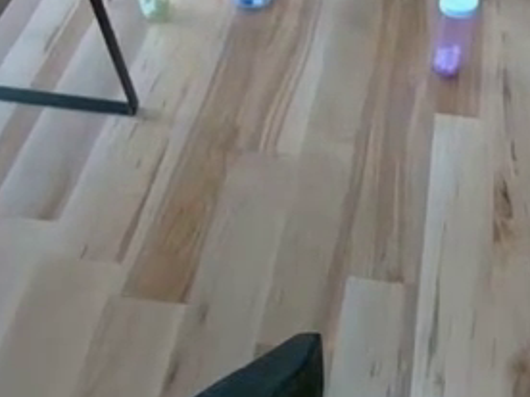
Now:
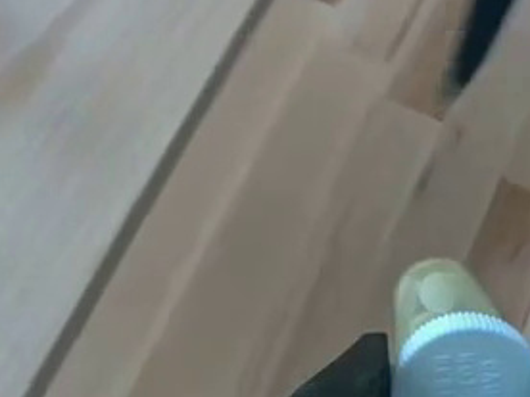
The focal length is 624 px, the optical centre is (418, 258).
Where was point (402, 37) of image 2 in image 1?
[132, 232]
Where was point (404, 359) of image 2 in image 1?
moved
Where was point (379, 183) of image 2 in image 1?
[122, 387]
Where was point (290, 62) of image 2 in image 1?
[11, 288]
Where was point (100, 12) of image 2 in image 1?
out of view
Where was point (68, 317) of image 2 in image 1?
out of view
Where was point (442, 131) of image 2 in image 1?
[187, 313]
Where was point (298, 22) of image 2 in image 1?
[17, 246]
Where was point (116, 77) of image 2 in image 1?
out of view
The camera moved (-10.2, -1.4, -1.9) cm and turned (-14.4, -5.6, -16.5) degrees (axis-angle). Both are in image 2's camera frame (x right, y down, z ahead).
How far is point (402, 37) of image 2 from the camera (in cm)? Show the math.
Match in image 1: (132, 232)
Lens distortion: small
With the camera's turn undone = (132, 232) rotated by (14.4, 5.6, 16.5) degrees = (230, 1)
Parallax in x = 230 - 402 = -172 px
Pixels from centre = 230 - 418 = -188 px
Depth = (focal length * move right - pixels from centre * move ahead) / parallax = (624 * (-10.2) - (-188) * (-1.9)) / (-172) = (-6364.8 - 357.2) / (-172) = -6722 / (-172) = 39.1 cm
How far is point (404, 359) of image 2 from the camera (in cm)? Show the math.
Match in image 1: it moved, so can't triangulate
Depth ~ 9.5 cm
